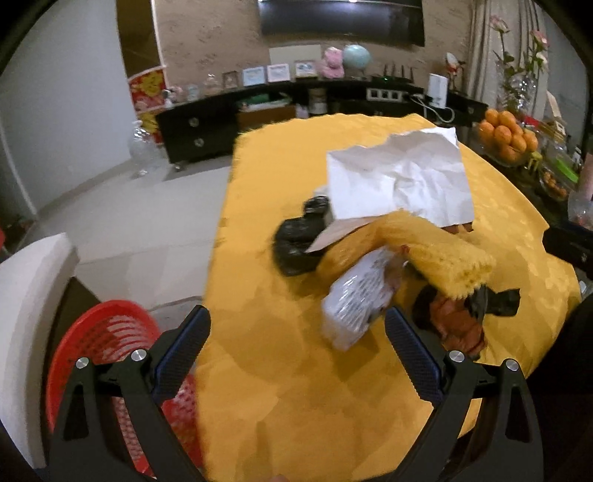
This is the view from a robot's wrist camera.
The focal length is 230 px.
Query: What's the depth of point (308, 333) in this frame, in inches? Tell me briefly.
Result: In this image, the depth of point (308, 333) is roughly 6.7 inches.
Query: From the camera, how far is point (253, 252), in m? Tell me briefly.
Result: The estimated depth of point (253, 252) from the camera is 0.233 meters.
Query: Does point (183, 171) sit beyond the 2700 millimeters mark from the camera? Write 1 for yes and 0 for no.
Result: 0
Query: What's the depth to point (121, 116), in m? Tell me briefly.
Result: Point (121, 116) sits 1.276 meters from the camera.
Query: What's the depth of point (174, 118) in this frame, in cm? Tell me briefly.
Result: Along the camera's viewing axis, point (174, 118) is 106.9 centimeters out.
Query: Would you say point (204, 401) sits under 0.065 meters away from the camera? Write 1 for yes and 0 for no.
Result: 0
